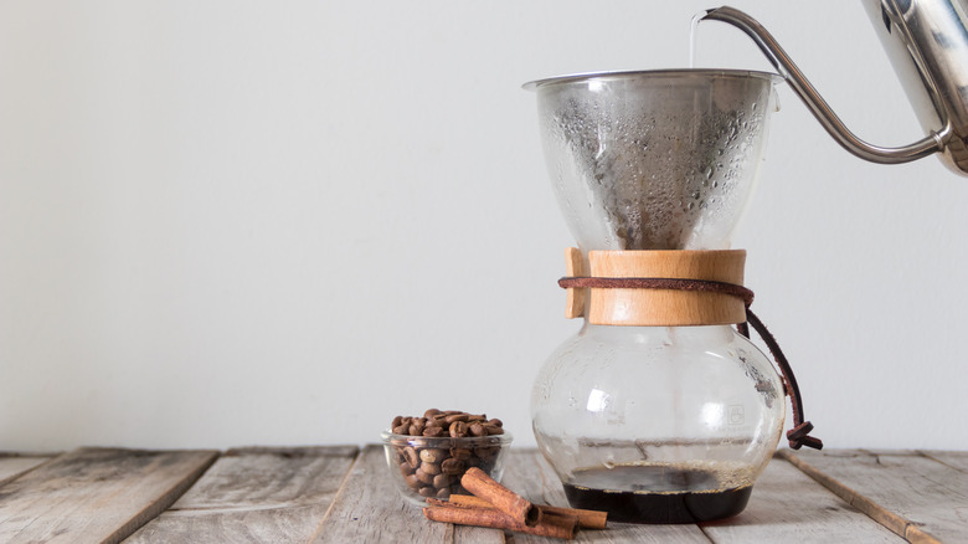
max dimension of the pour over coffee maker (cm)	19.8
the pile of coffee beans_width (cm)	5.1
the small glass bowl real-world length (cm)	5.5
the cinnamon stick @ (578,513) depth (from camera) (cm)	64.1
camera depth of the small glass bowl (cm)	67.0
